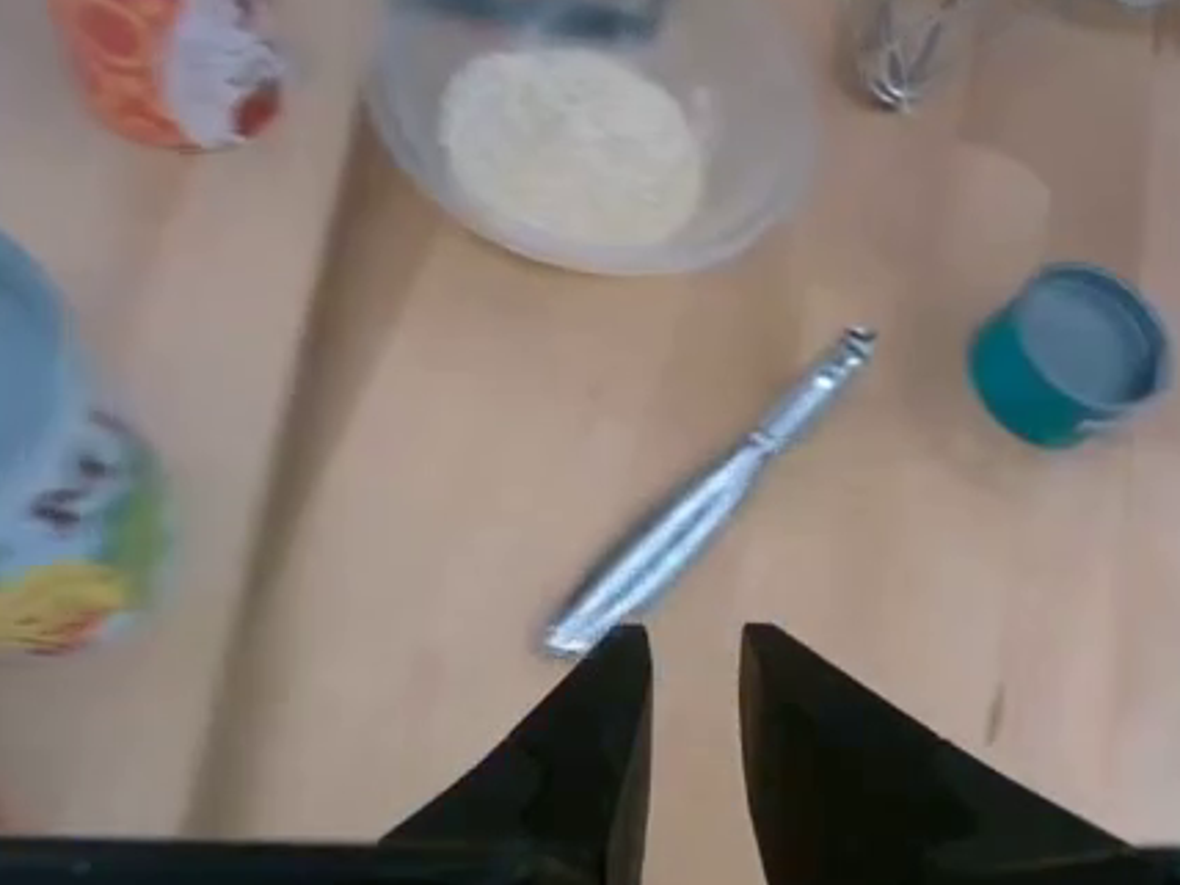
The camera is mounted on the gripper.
The short blue-grey tin at (1068, 365) is approximately 0.07 m in width.
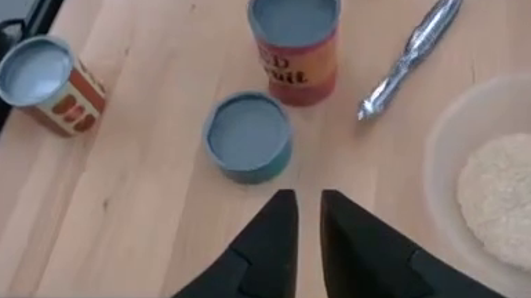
The can at (46, 84) is approximately 0.06 m in width.
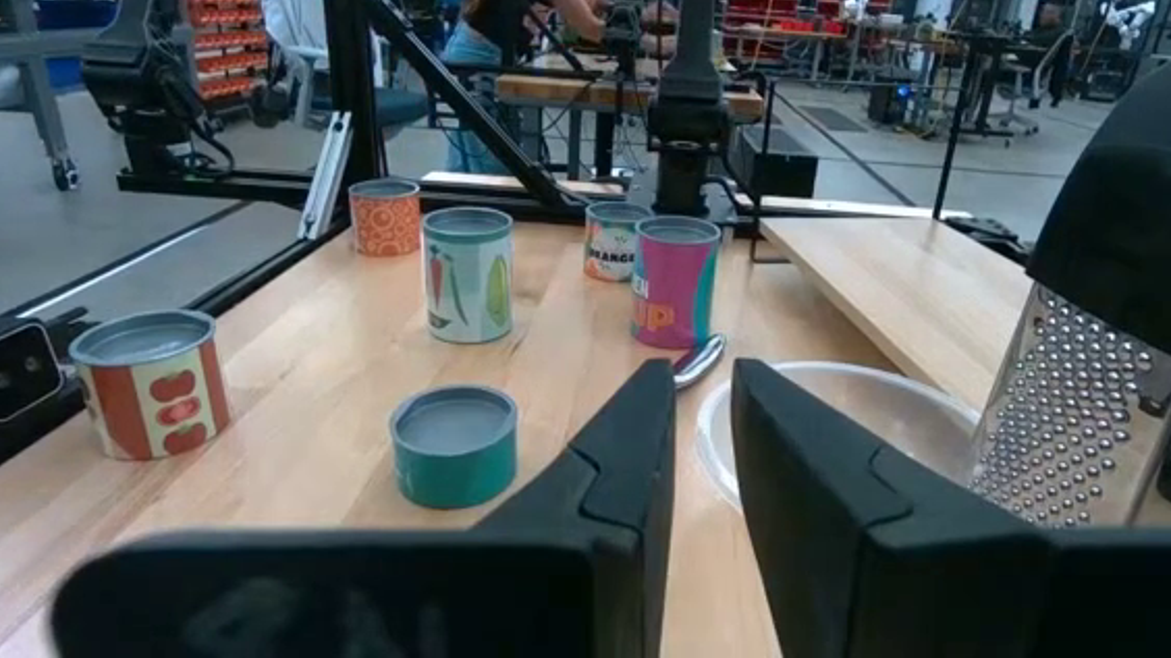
The pink-labelled can at (663, 254) is approximately 0.06 m in width.
